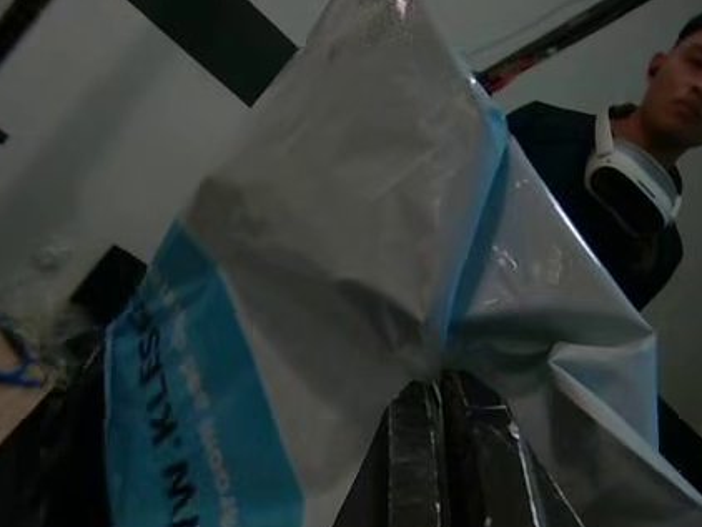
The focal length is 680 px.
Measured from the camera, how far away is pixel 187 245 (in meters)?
0.175

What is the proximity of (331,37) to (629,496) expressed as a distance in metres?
0.115

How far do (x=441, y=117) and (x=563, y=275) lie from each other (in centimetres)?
3.7

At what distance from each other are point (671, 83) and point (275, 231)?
1.043 metres

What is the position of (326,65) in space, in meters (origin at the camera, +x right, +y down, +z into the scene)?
(-0.005, -0.045, 0.154)

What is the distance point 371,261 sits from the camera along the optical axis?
125 millimetres

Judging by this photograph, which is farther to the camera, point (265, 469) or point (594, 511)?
point (265, 469)

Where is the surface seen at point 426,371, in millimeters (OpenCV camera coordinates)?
(13, 18, 115)

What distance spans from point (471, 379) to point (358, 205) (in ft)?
0.156

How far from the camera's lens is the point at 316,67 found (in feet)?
0.512

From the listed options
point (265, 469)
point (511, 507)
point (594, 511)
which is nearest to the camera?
point (511, 507)

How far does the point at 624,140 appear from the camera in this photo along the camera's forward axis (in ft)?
3.346

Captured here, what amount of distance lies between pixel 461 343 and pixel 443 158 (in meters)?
0.034

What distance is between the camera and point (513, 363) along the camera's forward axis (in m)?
0.118

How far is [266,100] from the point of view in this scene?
0.164 metres

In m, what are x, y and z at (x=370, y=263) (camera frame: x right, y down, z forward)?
(0.004, 0.000, 0.125)

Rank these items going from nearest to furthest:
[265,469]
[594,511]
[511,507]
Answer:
[511,507], [594,511], [265,469]

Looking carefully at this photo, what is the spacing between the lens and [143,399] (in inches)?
6.28

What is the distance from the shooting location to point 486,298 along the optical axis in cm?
11.7

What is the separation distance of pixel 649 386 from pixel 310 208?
7.3 cm

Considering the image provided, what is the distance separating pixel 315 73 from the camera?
0.511 ft

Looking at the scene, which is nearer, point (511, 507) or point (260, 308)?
point (511, 507)

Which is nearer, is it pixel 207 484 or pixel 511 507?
pixel 511 507
